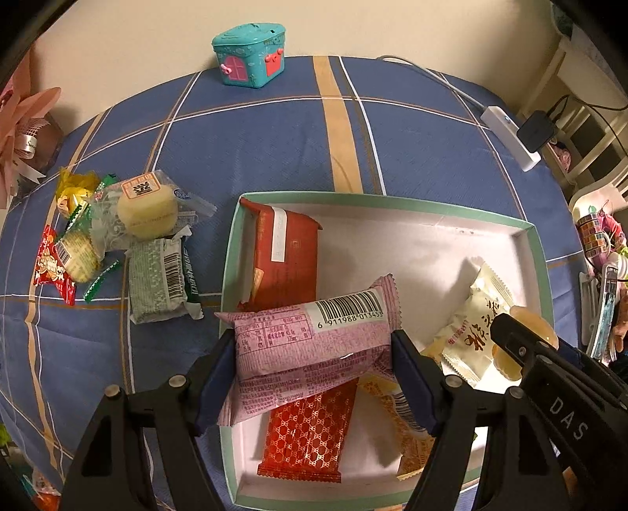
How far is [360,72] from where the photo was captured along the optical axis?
0.268 m

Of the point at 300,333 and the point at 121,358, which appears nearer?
the point at 300,333

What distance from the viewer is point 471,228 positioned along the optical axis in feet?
0.634

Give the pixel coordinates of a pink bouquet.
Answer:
[19, 130]

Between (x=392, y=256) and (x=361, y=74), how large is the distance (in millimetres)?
289

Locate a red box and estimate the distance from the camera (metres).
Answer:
(286, 256), 0.148 metres

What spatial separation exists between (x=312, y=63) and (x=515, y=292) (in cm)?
41.4

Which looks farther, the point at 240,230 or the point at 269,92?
the point at 269,92

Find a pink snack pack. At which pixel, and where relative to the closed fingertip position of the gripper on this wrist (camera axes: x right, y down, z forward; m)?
(314, 339), offset (0.001, -0.006, -0.033)

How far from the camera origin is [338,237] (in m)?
0.186

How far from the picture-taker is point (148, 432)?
13.4 cm

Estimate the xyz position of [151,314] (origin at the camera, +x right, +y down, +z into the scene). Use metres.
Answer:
(-0.118, 0.032, 0.146)

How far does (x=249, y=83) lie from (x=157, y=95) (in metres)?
0.174

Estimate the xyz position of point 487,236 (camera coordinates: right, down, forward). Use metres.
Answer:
(0.175, -0.034, 0.195)

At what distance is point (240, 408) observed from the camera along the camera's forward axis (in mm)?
90

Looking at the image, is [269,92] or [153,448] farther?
[269,92]

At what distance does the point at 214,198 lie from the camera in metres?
0.195

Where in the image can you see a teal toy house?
[249,52]

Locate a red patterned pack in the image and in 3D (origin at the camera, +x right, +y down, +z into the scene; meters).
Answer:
[310,432], at (-0.002, 0.108, 0.135)

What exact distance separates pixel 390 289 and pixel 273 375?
0.242 feet

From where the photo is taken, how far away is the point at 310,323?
0.101 metres

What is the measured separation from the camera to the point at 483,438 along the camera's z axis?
0.455ft
